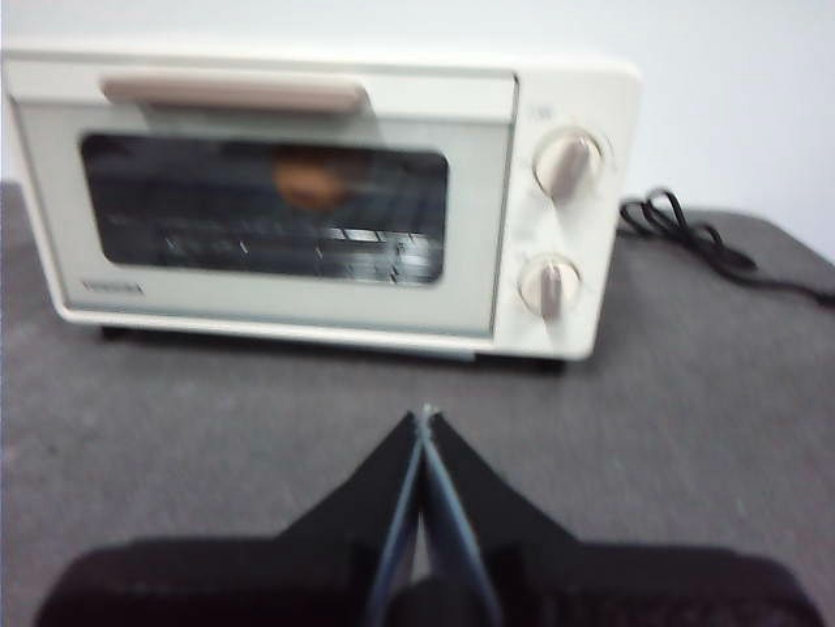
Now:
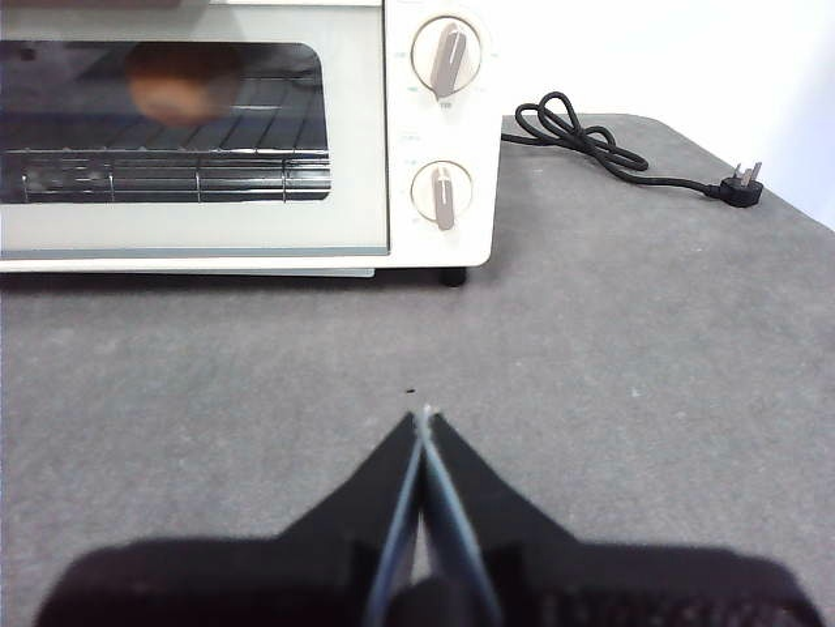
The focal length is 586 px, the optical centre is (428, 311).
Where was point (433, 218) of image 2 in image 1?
[539, 310]
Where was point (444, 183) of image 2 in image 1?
[553, 279]
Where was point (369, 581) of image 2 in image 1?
on the gripper
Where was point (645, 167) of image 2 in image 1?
[753, 268]
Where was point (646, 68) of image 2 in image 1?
[755, 169]
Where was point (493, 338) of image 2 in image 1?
[590, 433]
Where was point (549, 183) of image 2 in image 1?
[651, 278]
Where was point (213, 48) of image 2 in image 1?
[352, 147]
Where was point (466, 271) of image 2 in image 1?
[566, 362]
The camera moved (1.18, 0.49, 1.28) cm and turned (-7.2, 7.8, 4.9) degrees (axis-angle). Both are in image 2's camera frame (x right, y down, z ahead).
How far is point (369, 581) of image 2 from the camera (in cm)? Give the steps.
Match in image 1: it moves with the camera, so can't triangulate
Depth by eye ≈ 6.9 cm
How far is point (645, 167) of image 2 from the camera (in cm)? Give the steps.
Match in image 1: (753, 268)
Lens distortion: small
Corrected for the turn = (753, 268) rotated by (7.2, -7.8, -4.9) degrees = (653, 175)
Disparity in x = 653 - 645 = 8 px, too small to triangulate
Depth by eye ≈ 61.0 cm
